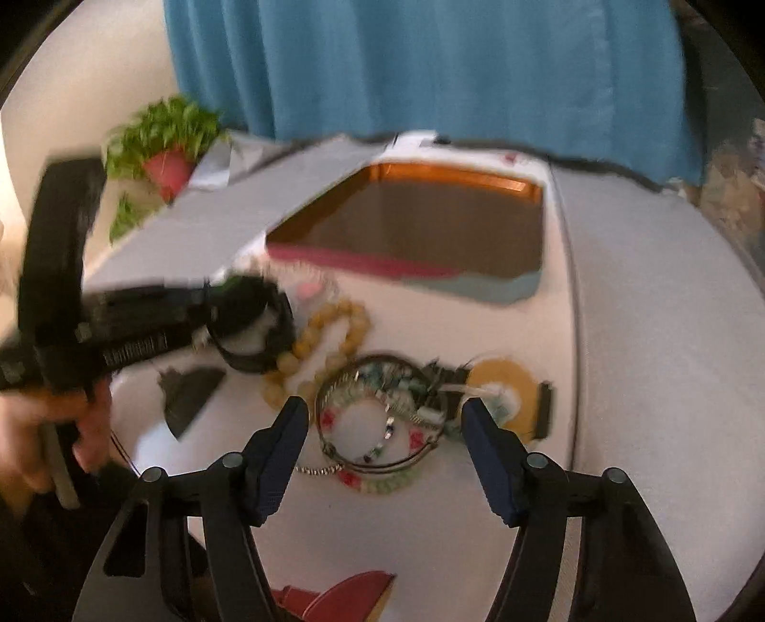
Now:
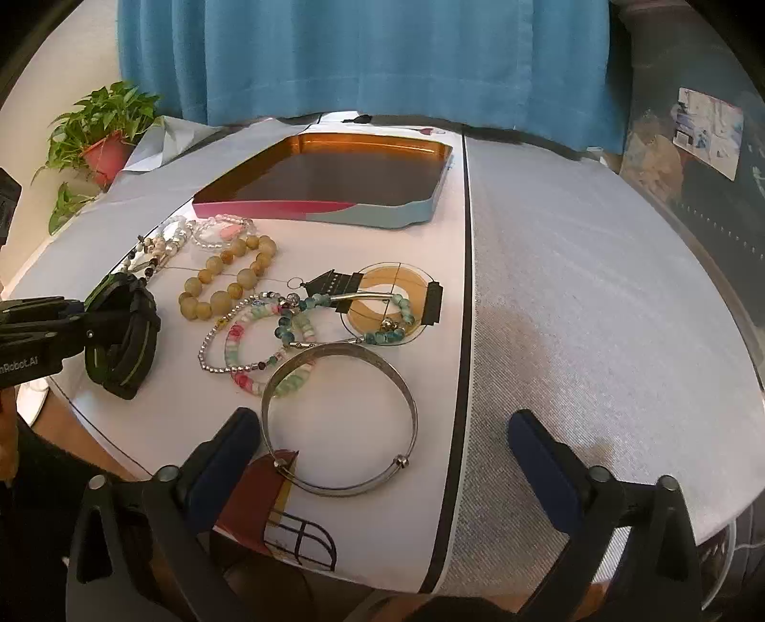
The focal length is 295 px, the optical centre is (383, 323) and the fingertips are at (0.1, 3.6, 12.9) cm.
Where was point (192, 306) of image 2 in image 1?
[276, 397]
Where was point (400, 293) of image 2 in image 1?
[509, 395]
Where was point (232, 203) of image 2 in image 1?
[312, 247]
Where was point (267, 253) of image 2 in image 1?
[360, 330]
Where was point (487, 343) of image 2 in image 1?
[597, 462]
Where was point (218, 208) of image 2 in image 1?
[295, 252]
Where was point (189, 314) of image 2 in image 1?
[273, 404]
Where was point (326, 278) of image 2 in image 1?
[428, 373]
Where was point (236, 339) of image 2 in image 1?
[329, 429]
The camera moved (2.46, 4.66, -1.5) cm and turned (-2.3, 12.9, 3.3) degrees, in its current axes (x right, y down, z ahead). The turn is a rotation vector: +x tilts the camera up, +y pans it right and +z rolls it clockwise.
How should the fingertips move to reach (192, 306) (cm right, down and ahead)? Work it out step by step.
Same point in image 1: (276, 397)
Lens distortion: too large to triangulate
Depth by eye ≈ 15.1 cm
Right of the camera ≈ -11.5 cm
Down from the camera ≈ -1.0 cm
From the fingertips = (right, down, depth) - fingertips = (-11.5, -1.0, 15.1) - (0.1, 3.6, 12.9) = (-11.6, -4.6, 2.2) cm
Is that point where the fingertips would close? no
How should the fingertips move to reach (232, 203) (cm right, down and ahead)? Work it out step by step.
Same point in image 1: (312, 247)
Lens distortion: too large to triangulate
Depth by eye ≈ 23.1 cm
Right of the camera ≈ -13.9 cm
Down from the camera ≈ -11.2 cm
From the fingertips = (right, down, depth) - fingertips = (-13.9, -11.2, 23.1) - (0.1, 3.6, 12.9) = (-14.0, -14.8, 10.2) cm
Is that point where the fingertips would close? no
